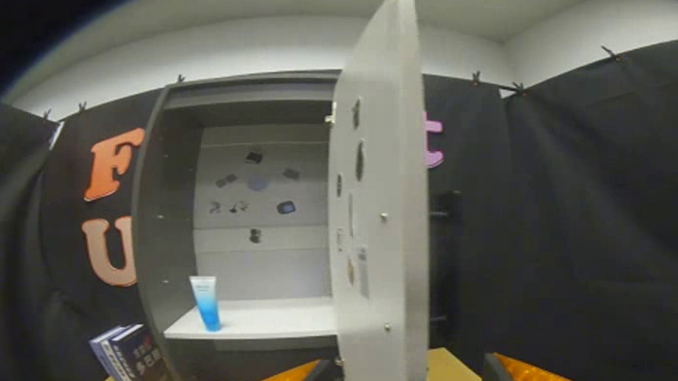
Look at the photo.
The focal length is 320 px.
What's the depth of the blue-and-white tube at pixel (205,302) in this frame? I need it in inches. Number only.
21.0
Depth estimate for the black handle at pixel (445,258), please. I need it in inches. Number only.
42.7
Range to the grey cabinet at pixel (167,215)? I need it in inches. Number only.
25.6
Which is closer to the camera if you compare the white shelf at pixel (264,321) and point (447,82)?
white shelf at pixel (264,321)
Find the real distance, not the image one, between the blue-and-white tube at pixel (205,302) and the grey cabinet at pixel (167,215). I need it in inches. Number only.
10.0
